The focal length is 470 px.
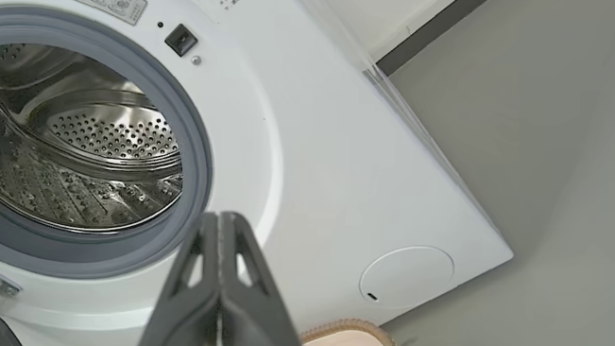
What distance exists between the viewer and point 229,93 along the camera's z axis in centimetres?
44.5

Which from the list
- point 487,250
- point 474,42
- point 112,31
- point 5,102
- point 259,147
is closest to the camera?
point 112,31

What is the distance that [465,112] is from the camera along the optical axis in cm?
88.1

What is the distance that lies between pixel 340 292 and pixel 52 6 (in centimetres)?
45.8

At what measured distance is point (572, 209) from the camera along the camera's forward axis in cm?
64.7

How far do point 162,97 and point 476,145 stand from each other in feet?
1.827

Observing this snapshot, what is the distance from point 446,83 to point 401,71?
0.485 ft

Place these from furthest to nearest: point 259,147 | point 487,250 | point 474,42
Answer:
1. point 474,42
2. point 487,250
3. point 259,147

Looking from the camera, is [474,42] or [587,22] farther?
[474,42]

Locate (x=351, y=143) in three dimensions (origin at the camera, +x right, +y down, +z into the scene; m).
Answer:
(0.040, -0.030, 0.477)

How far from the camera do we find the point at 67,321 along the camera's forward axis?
58.4 cm

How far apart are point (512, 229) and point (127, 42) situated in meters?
0.545

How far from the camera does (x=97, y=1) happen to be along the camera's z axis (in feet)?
1.241

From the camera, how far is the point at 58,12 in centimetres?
37.7

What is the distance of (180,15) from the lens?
0.397 meters

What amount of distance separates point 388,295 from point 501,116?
14.90 inches

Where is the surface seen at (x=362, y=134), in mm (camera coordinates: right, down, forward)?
(50, -37, 474)

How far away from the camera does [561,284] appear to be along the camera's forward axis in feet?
1.947

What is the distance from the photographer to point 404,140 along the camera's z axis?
0.487 m

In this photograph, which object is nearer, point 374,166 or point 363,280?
point 374,166

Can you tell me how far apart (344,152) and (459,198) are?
0.147m

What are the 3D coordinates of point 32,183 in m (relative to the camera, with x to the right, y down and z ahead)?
(-0.427, 0.014, 0.658)

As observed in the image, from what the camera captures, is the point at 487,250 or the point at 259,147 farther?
the point at 487,250
